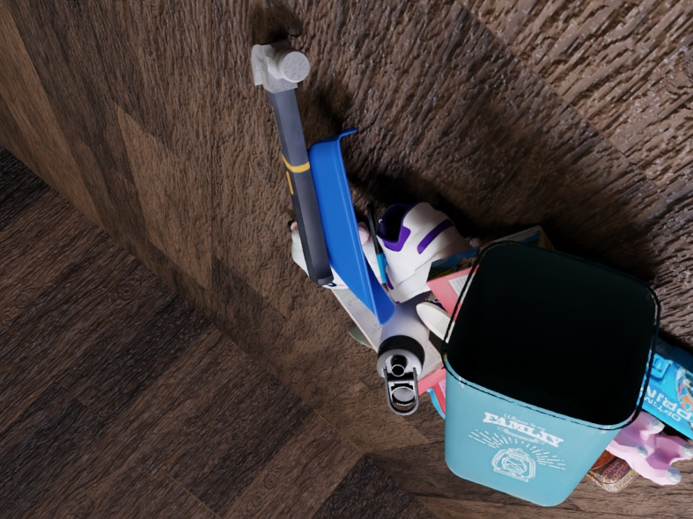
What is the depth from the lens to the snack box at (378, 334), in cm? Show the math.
Edge pixels: (329, 289), (443, 378)
Real size across the line of sight ~ 22.6 cm
Size in the image = sqrt((443 - 329)**2 + (378 - 289)**2) = 145 px
Focal length ~ 810 px
Distance from the camera = focal length * real size / size in the image = 810 * 22.6 / 145 = 126.2 cm
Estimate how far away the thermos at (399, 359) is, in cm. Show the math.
Edge pixels: (412, 304), (392, 411)
Real size across the line of sight ~ 15.4 cm
Size in the image = sqrt((412 - 392)**2 + (411 - 304)**2) = 109 px
Distance from the camera = focal length * real size / size in the image = 810 * 15.4 / 109 = 114.4 cm
